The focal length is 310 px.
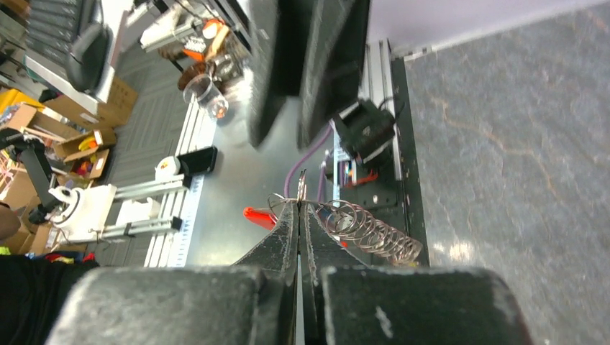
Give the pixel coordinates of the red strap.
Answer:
(257, 215)

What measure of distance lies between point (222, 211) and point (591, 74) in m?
0.720

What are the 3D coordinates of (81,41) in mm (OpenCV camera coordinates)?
(-319, -190, 440)

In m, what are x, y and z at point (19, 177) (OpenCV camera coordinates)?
(-2.123, 0.030, 2.294)

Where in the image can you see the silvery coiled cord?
(370, 231)

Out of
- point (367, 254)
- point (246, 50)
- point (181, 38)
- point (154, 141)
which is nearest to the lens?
point (367, 254)

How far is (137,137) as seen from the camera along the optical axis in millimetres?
2464

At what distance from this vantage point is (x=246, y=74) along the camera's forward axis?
2.899 feet

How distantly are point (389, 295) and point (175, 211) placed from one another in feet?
2.601

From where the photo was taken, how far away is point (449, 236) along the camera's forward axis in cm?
47.9

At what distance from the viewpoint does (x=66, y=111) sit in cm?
256.5

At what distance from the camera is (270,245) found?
94 millimetres

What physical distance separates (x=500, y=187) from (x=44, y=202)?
98.3 centimetres

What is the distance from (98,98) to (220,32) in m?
0.583

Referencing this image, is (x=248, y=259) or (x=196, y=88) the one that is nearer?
(x=248, y=259)

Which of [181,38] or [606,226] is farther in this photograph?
[181,38]

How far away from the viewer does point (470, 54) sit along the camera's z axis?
610 millimetres

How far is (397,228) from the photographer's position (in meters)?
0.515

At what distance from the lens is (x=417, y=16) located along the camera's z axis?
0.659m
